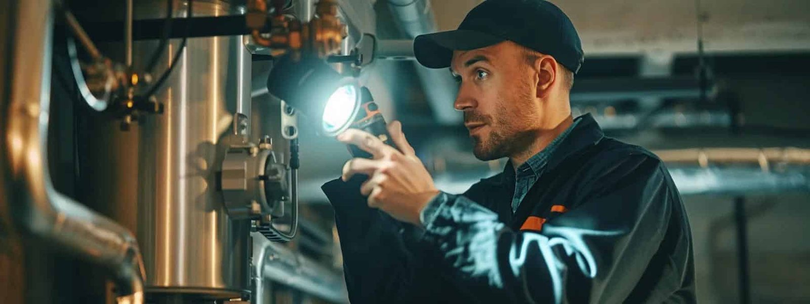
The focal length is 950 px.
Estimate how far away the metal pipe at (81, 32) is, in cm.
117.3
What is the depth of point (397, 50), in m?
2.135
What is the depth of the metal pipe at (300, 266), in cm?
326.2
